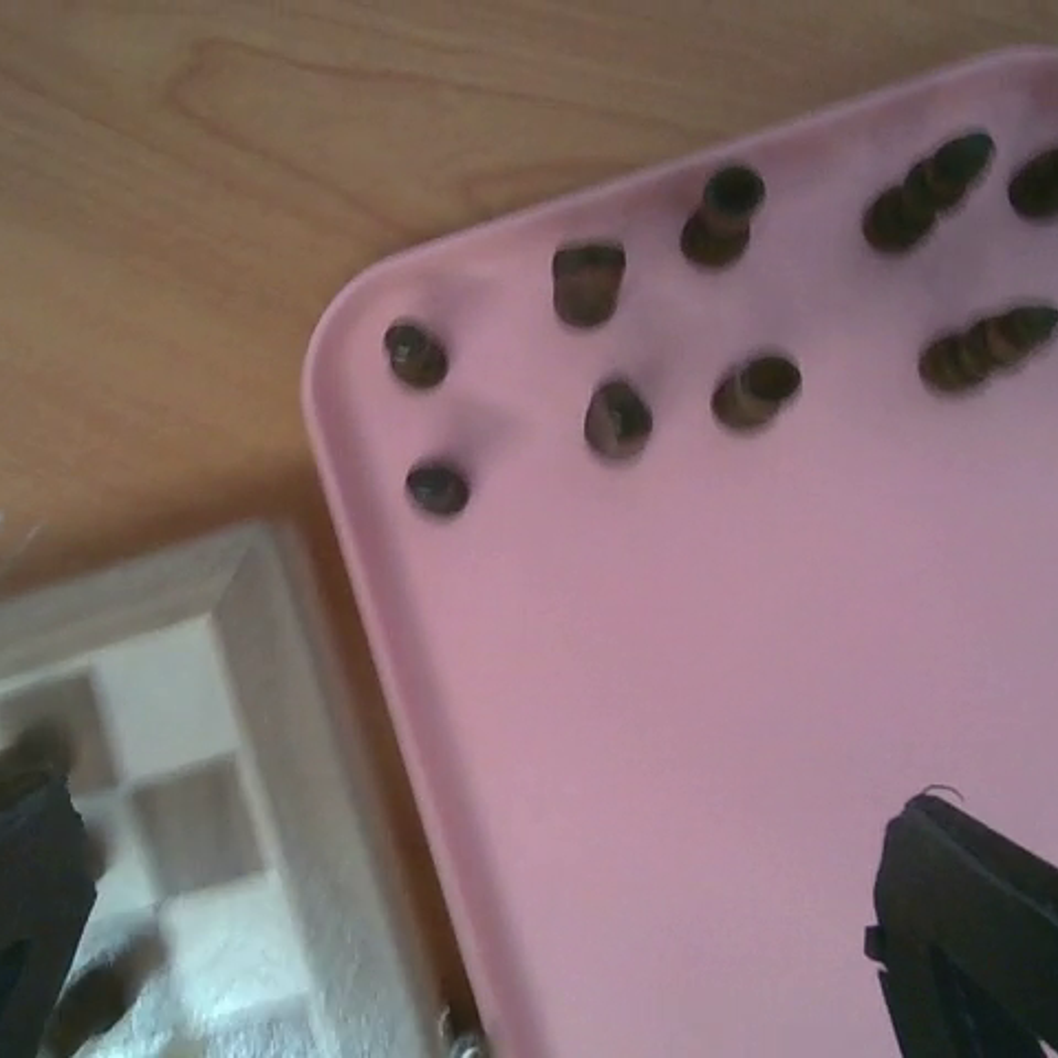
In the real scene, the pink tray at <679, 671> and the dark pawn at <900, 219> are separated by 12.3 centimeters, point to point.
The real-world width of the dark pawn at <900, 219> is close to 1.3 centimeters.
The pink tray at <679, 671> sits 22.2 centimeters from the camera.
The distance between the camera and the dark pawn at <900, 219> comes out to 20.7 centimeters.
